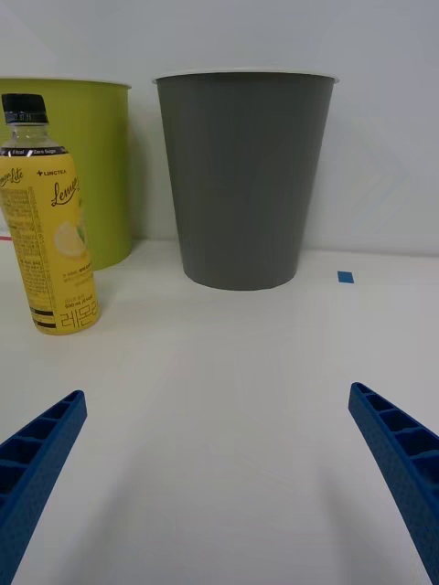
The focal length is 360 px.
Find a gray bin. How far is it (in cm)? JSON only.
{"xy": [240, 174], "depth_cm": 37.6}
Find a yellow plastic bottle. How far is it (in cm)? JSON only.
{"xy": [49, 225], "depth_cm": 29.8}
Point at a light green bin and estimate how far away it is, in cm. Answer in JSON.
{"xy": [94, 164], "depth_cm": 43.8}
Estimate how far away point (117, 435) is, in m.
0.242
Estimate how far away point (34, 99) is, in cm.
27.4
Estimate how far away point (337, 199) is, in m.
0.547
